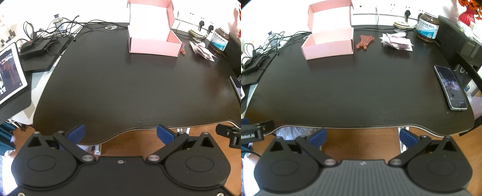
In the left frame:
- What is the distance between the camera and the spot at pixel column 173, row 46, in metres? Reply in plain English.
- The distance between the lens and the spot at pixel column 173, row 46 is 0.309 metres.
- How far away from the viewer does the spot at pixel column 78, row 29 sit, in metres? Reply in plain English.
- The spot at pixel column 78, row 29 lies at roughly 0.484 metres from the camera.
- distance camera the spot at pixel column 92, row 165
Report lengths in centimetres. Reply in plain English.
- Looking through the camera, the spot at pixel column 92, row 165 is about 5.3 centimetres away.
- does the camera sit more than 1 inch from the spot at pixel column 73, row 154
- Yes
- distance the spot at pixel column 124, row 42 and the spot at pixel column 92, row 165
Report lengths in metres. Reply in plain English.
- The actual distance between the spot at pixel column 124, row 42 and the spot at pixel column 92, row 165 is close to 0.416 metres.
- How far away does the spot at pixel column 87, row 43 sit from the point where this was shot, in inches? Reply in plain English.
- From where the picture was taken, the spot at pixel column 87, row 43 is about 15.3 inches away.
